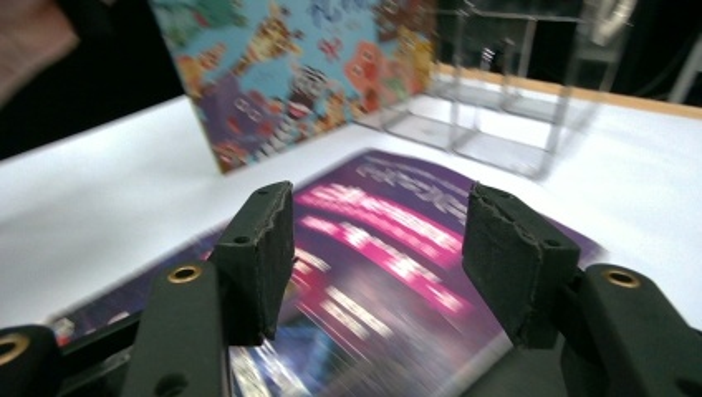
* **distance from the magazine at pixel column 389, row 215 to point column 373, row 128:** 194 millimetres.
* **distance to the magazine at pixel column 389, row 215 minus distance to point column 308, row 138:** -170 millimetres.
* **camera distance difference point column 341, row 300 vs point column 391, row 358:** 24 millimetres.
